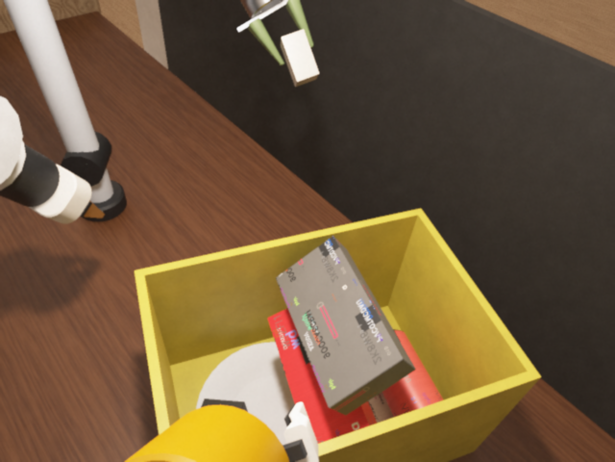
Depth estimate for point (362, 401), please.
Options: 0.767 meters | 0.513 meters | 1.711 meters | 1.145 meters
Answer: 0.513 meters
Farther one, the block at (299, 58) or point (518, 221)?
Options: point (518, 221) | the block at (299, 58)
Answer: point (518, 221)
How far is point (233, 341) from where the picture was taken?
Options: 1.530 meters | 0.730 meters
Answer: 0.730 meters
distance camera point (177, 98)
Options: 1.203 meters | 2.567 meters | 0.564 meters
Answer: 1.203 meters
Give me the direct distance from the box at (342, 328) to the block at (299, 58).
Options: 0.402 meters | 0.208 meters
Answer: 0.402 meters
